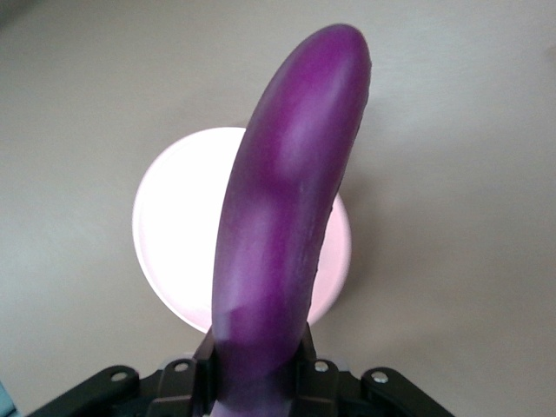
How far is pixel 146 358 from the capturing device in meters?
0.375

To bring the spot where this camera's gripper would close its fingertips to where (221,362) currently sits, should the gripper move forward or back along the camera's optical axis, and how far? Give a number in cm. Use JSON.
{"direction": "back", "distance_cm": 4.3}

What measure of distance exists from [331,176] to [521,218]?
0.248 metres

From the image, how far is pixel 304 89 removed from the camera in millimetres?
99

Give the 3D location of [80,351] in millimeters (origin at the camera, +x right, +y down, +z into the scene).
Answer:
(-235, 164, 392)

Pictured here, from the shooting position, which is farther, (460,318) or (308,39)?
(460,318)

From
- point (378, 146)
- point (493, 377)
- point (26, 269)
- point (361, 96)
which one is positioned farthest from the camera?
point (26, 269)

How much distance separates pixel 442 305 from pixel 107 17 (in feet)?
1.306

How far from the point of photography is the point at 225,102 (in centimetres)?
29.8

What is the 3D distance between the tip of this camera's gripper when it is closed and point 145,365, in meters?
0.280

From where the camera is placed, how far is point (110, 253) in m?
0.354

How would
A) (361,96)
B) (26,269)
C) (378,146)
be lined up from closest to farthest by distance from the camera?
(361,96)
(378,146)
(26,269)

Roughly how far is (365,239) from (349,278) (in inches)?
1.58

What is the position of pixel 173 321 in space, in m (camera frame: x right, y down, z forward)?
(-0.114, 0.116, 0.357)

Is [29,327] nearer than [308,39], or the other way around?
[308,39]

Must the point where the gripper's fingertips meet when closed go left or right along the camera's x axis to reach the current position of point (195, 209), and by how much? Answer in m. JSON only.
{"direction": "left", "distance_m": 0.069}

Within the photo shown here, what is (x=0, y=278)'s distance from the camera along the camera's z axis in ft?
1.279

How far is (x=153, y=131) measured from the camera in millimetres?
316

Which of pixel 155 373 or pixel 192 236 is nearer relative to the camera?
pixel 155 373

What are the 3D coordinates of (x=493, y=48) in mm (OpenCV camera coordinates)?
(160, -123, 251)

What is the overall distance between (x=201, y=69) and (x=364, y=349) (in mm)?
300

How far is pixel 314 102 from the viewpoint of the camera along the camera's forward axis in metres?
0.098

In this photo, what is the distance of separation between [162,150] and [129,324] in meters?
0.197

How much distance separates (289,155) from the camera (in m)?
0.098

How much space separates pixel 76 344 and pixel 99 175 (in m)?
0.207

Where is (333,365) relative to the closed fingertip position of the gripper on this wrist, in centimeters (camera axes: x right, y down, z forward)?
(2.9, -0.8, -4.6)

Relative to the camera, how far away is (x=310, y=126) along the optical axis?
0.097m
